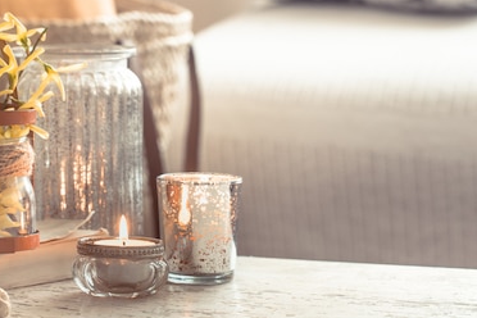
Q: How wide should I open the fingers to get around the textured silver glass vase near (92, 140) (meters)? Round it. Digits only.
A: 0.1
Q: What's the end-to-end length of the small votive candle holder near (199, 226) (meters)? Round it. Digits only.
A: 0.1
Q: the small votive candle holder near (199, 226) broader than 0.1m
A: no
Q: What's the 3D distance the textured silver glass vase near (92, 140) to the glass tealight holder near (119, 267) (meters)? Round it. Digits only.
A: 0.2
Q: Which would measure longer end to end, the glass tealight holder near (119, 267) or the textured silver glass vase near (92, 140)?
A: textured silver glass vase
